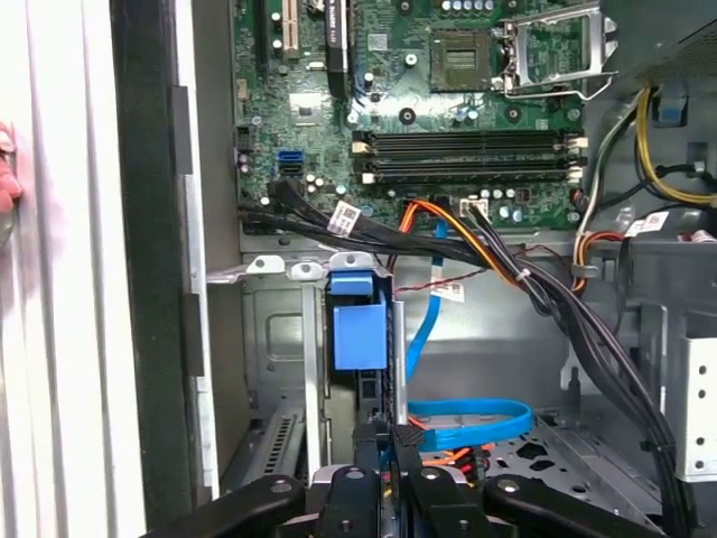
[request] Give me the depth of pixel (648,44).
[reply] 260 millimeters
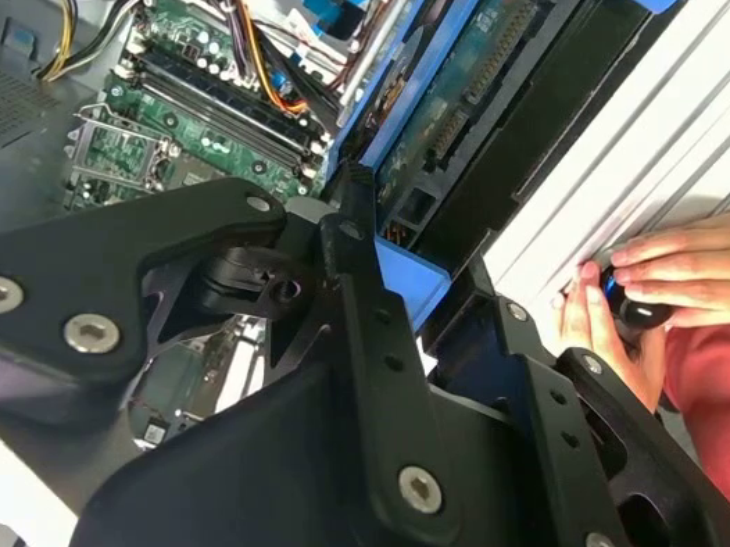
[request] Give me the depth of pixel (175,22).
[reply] 381 millimeters
